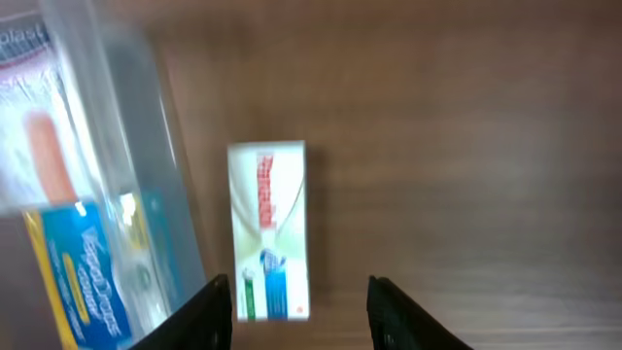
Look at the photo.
- the white Panadol box at (266, 164) max extent: 12.0 cm.
- the white Panadol box at (266, 164) width: 4.7 cm.
